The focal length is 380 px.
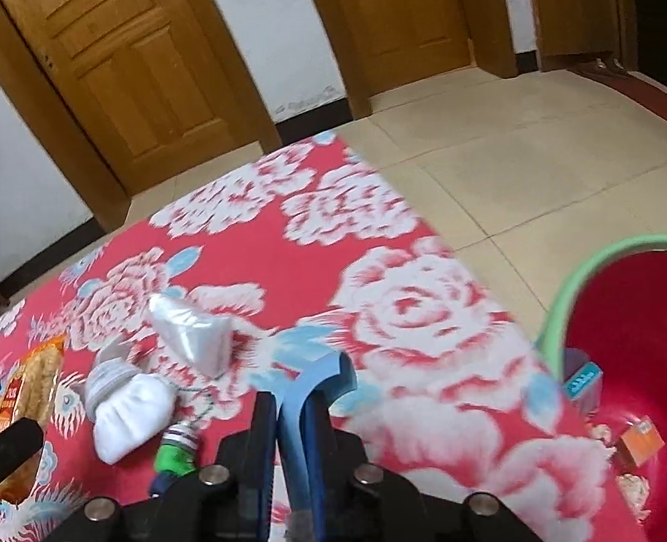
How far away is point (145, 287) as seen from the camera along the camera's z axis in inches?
11.64

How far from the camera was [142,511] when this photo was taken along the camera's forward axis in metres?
0.059

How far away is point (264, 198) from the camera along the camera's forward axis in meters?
0.335

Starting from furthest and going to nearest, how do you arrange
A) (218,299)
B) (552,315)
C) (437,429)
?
(218,299) → (552,315) → (437,429)

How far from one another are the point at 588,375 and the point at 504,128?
51.62 inches

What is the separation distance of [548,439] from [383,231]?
0.557 ft

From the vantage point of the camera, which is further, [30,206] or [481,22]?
[481,22]

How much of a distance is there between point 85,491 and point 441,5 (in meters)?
2.291

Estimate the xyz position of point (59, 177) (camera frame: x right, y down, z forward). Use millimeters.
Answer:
(-1269, -486, 1404)

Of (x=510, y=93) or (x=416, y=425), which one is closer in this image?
(x=416, y=425)

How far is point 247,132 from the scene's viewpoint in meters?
1.766

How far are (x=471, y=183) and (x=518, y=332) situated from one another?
1096mm

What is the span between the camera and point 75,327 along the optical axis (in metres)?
0.288

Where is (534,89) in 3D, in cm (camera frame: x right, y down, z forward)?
(102.6, -91.7, 153.8)

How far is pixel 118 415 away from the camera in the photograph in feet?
0.564

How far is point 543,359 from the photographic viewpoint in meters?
0.163

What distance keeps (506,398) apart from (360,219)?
0.165 m

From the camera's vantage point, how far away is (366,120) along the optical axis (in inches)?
65.37

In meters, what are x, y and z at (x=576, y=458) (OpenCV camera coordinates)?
(0.110, 0.077, 0.124)

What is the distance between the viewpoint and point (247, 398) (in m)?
0.194

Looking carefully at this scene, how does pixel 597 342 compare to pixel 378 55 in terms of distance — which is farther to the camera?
pixel 378 55

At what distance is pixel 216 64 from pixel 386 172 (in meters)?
0.940

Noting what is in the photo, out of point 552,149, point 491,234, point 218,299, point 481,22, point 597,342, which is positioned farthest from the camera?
point 481,22
